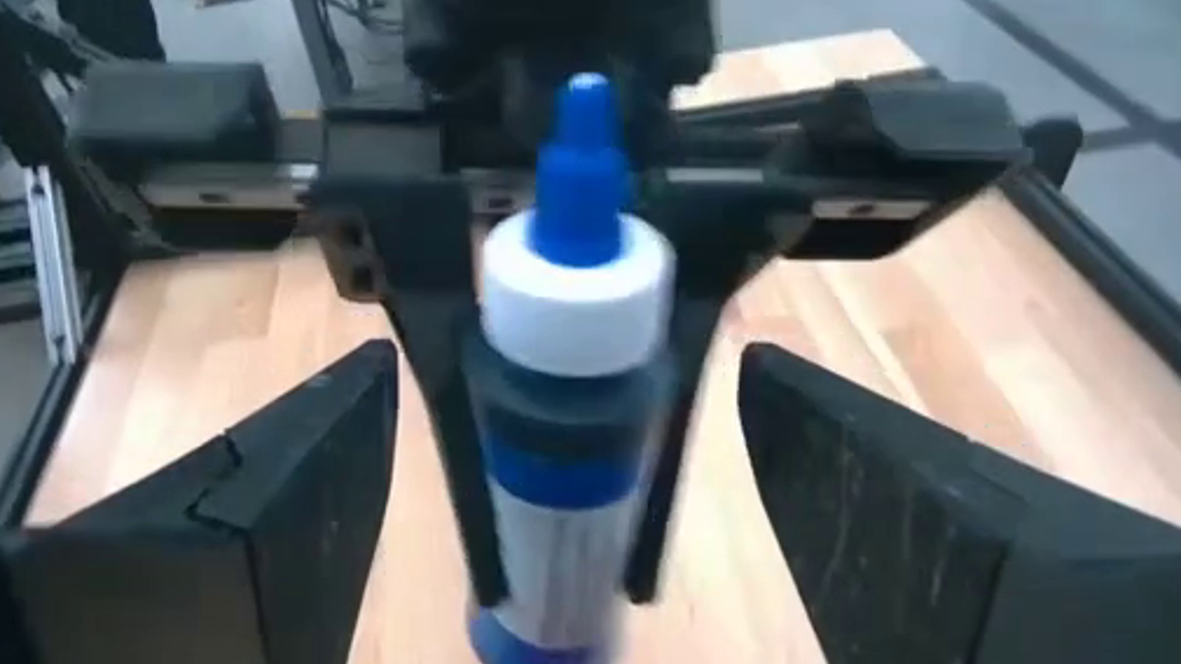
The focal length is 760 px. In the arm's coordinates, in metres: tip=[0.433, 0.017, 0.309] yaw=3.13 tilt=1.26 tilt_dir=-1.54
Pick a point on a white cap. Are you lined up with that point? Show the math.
White cap: pixel (576, 305)
Going straight down, the gripper lands at: (569, 396)
Offset right in the picture ≈ 0.003 m
Offset up in the picture ≈ 0.002 m
Picture right, in the arm's axes = (cos(yaw), sin(yaw)) = (cos(3.13), sin(3.13)) = (-1.000, 0.012)
Picture up, in the arm's axes = (-sin(yaw), cos(yaw)) = (-0.012, -1.000)
Move = offset right · picture right + offset up · picture up = 0.003 · (-1.000, 0.012) + 0.002 · (-0.012, -1.000) = (-0.003, -0.002) m
New position = tip + move = (0.433, 0.017) + (-0.003, -0.002) = (0.430, 0.015) m
Distance to move = √((-0.003)² + (-0.002)²) = 0.004 m
Lined up (within 0.02 m)? 0.004 < 0.02, so yes
